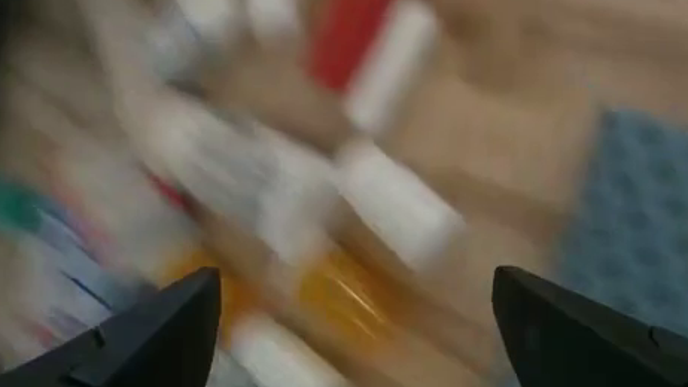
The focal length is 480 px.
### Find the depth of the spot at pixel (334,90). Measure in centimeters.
Approximately 31.4 centimeters.

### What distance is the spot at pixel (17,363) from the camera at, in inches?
19.7 inches.

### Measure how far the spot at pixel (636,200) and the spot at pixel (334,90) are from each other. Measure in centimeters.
About 18.2 centimeters apart.

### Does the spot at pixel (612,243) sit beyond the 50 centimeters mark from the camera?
no

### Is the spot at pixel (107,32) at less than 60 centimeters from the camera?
yes

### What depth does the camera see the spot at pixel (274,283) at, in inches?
Estimated at 13.3 inches.

